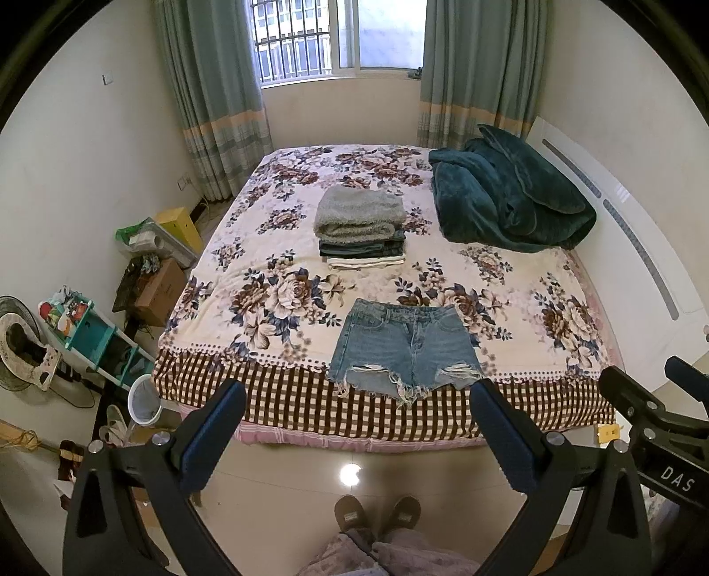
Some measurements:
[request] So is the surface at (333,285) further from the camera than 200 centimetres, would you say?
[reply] No.
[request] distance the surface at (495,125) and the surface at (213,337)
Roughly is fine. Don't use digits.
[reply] Two hundred twenty-six centimetres.
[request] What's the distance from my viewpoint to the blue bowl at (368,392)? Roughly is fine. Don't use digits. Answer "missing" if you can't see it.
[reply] missing
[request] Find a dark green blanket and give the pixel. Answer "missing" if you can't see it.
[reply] (505,204)
